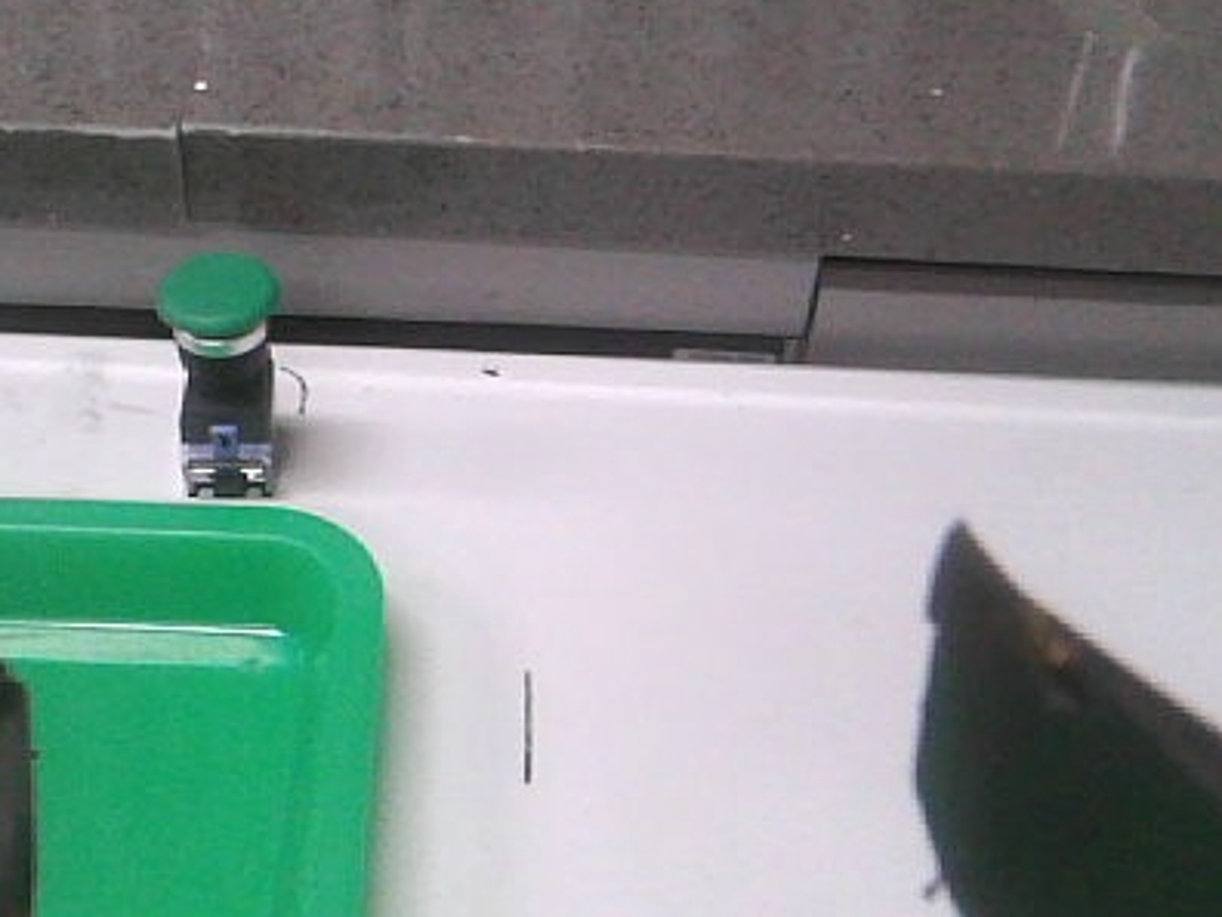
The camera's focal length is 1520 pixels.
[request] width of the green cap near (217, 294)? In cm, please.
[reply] Around 3.7cm.
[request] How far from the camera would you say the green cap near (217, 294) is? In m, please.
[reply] Around 0.477m.
